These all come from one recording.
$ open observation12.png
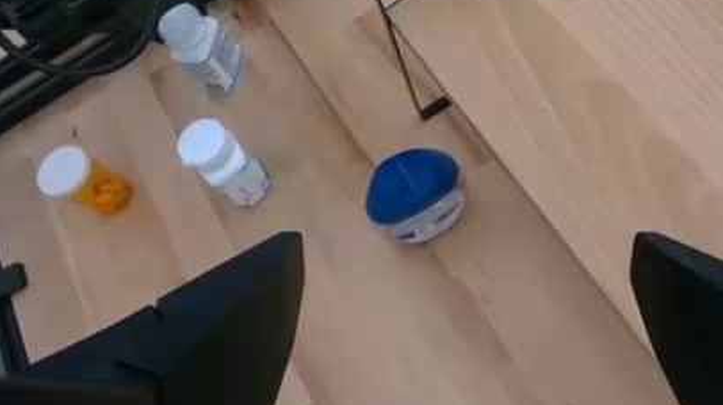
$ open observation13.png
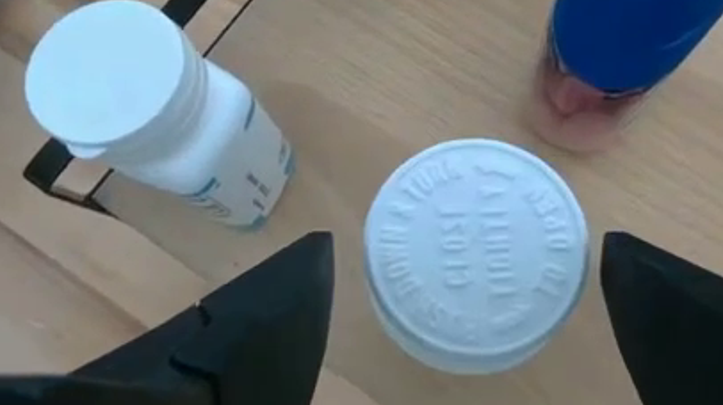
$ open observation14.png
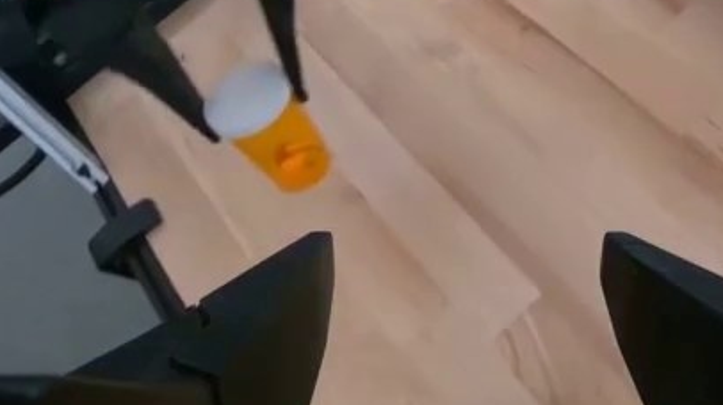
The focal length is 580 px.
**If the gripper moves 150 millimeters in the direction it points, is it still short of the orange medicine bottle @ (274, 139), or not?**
Yes.

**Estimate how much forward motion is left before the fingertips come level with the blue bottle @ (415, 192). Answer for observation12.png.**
About 257 millimeters.

